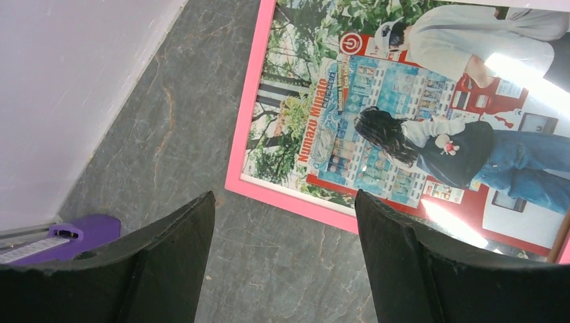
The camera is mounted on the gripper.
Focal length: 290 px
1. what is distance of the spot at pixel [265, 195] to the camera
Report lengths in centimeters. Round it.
Around 42 cm.
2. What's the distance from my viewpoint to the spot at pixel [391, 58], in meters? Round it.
Around 0.39 m.
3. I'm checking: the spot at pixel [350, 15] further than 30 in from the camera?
No.
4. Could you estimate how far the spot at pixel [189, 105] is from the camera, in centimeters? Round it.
Around 49 cm.
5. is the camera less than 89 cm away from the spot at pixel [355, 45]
Yes.
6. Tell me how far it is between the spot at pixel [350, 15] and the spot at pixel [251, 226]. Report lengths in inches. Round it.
Around 13 in.
